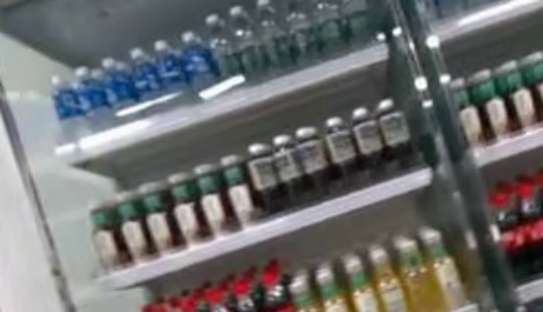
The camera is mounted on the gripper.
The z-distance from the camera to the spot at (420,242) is 4.6 feet.
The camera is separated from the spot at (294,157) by 4.6 feet.
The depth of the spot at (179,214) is 4.7 feet.
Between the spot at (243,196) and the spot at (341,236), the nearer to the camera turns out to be the spot at (243,196).
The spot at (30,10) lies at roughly 4.9 feet from the camera.
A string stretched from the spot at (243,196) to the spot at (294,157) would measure 0.5 feet.
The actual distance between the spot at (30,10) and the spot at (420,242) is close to 3.7 feet.
